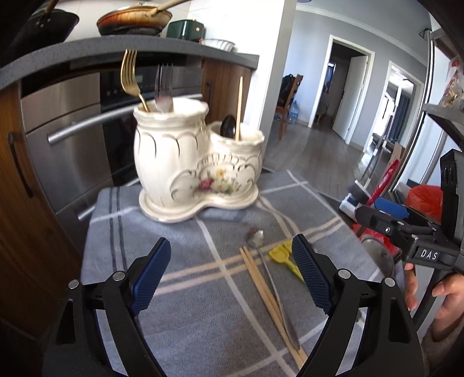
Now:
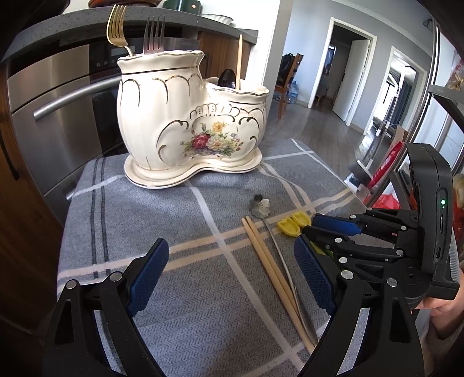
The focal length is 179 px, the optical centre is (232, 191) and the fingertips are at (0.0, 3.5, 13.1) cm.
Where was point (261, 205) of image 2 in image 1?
[256, 236]
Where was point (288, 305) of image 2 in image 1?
[276, 318]
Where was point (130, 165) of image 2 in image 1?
[144, 199]
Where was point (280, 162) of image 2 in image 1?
[275, 195]
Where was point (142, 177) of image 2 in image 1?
[156, 211]
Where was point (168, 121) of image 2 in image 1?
[179, 171]
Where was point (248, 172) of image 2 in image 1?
[246, 208]
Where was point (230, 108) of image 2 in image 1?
[231, 157]
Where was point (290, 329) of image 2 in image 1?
[277, 336]
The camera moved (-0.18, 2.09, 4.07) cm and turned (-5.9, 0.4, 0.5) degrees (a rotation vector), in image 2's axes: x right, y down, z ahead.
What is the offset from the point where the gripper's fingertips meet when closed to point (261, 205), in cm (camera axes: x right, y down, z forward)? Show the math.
In image 1: (256, 236)
Lens distortion: too large to triangulate
Estimated depth ≈ 20.6 cm
Right of the camera ≈ 3.5 cm
Down from the camera ≈ 1.6 cm
From the fingertips = (right, down, depth) - fingertips = (3.5, 1.6, 20.6) - (0.0, 3.5, 13.1) = (3.5, -1.9, 7.5) cm
If I closed now, would that point be between the fingertips? no
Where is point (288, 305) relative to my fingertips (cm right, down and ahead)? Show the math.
In image 1: (276, 318)
Lens distortion: significant, but it mostly cancels in the depth
With the camera's turn undone = (276, 318) rotated by (5.9, -0.4, -0.5) degrees = (273, 292)
Shift in x = 273 - 288 = -15 px
Pixels from centre = 273 - 232 = 41 px
Depth = (focal length × move right - pixels from centre × move ahead) / shift = (179 × (-0.18) - 41 × 4.07) / (-15) = (-32.22 - 166.87) / (-15) = -199.09 / (-15) = 13.3 cm
Right of the camera ≈ 5.2 cm
Down from the camera ≈ 10.3 cm
From the fingertips = (right, down, depth) - fingertips = (5.2, 10.3, 13.3) - (0.0, 3.5, 13.1) = (5.2, 6.8, 0.2) cm
If I closed now, would that point be between the fingertips? no
